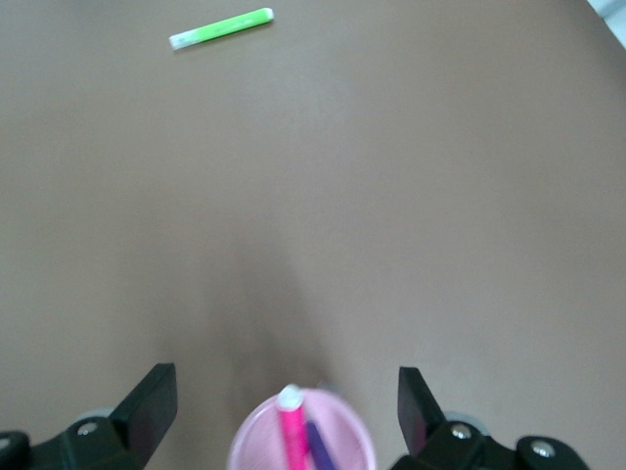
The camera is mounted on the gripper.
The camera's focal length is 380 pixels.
Tell me the distance between the point at 19,31 and the pink holder at 350,443. Report lengths in centimetres. Tell me briefly. Answer: Somewhere around 64.2 centimetres.
Quick one: depth of the pink holder at 350,443? Report lengths in centimetres. Tell me briefly. Answer: 25.2 centimetres.
I'd like the distance from the camera to the point at 19,31. Report lengths in centimetres. Answer in a sentence. Answer: I'd say 50.5 centimetres.
